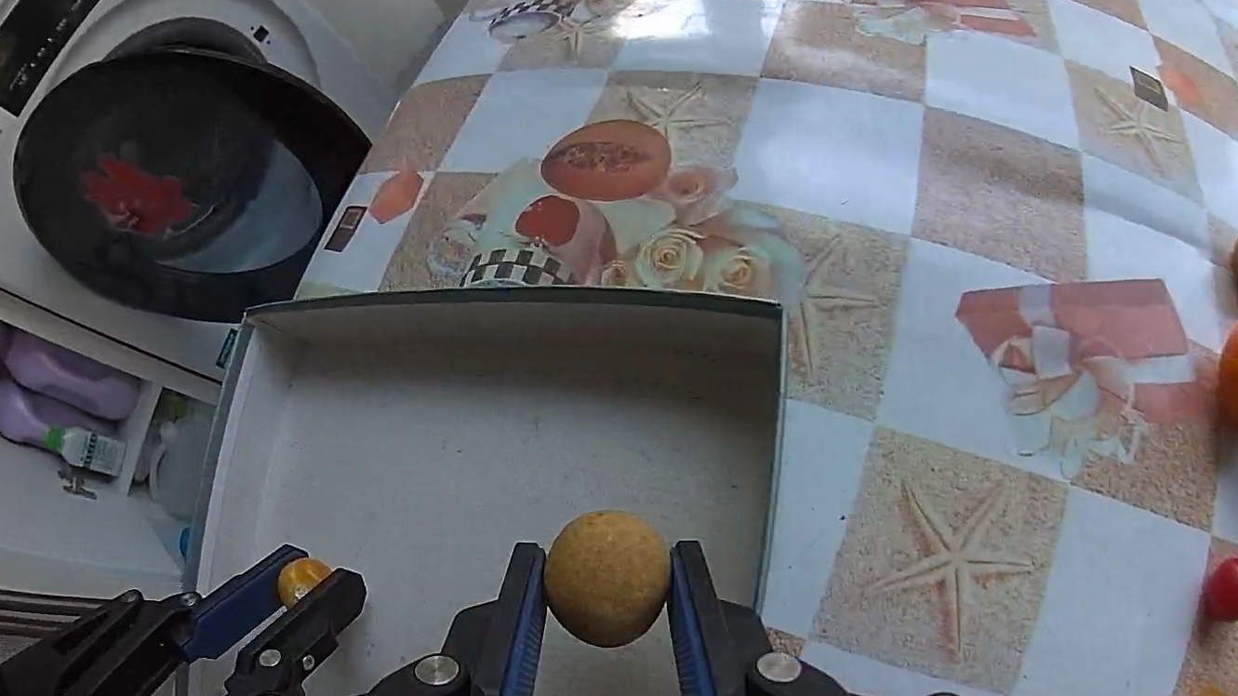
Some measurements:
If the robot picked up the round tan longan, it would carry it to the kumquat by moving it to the left in the frame.
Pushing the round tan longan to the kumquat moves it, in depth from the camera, farther
